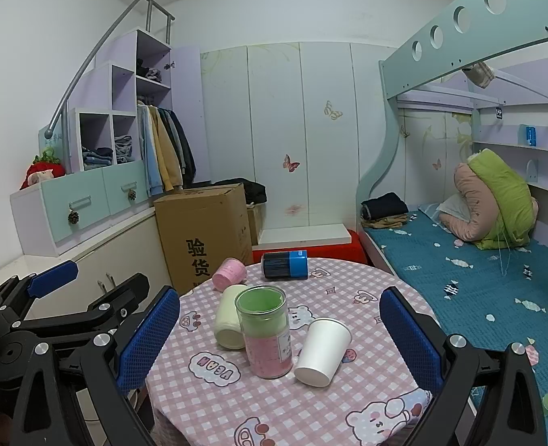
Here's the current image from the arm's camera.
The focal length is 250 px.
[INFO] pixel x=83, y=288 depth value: 705 mm.
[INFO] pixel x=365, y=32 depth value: 1451 mm.
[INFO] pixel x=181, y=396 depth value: 287 mm.
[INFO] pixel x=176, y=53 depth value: 1513 mm.
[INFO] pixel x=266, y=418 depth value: 253 mm.
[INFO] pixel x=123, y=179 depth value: 1128 mm.
